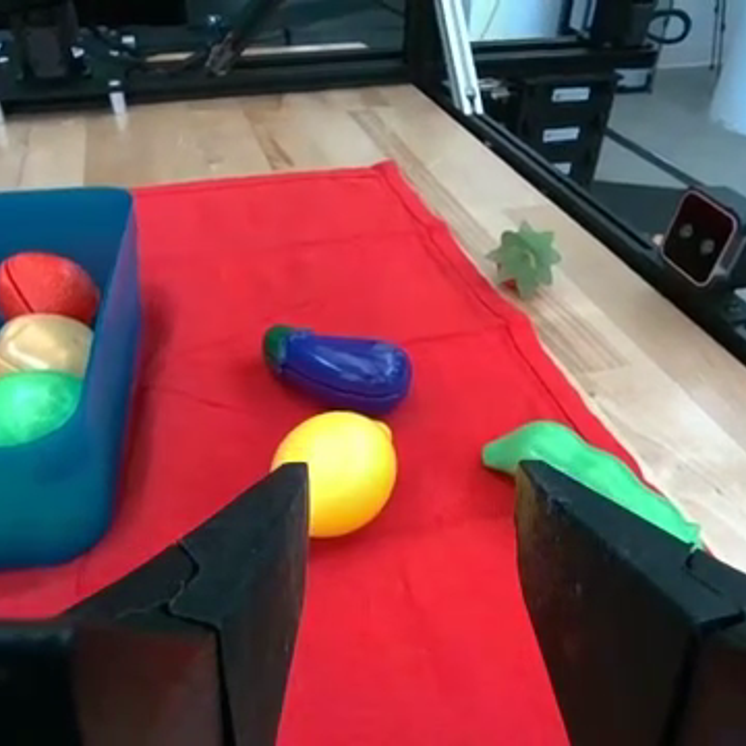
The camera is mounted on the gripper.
1. Mirror this picture across its vertical midline: is the green round fruit near [27, 400] now right or left of centre?
[A] left
[B] right
B
2. Were the photo reflected across its vertical midline, where would the green round fruit near [27, 400] end up, right or left?
[A] left
[B] right
B
